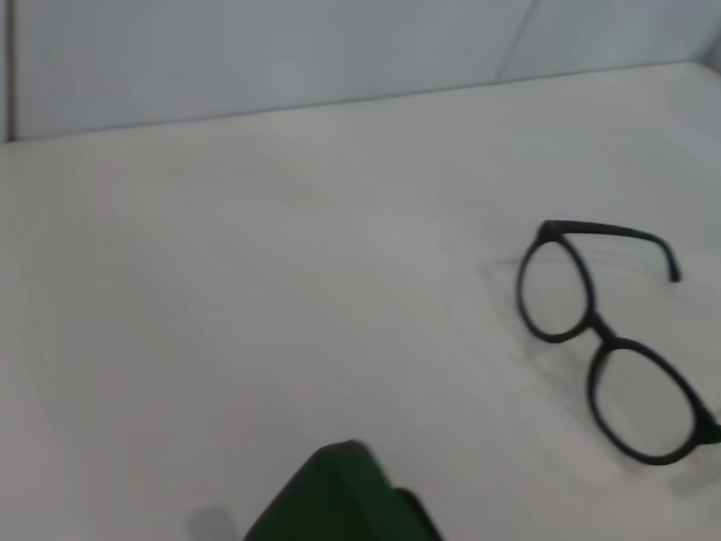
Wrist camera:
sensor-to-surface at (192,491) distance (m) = 0.281
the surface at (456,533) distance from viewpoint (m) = 0.306
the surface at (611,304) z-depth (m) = 0.458
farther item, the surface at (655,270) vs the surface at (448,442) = surface at (655,270)
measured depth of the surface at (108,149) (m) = 0.405
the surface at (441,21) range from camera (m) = 0.505
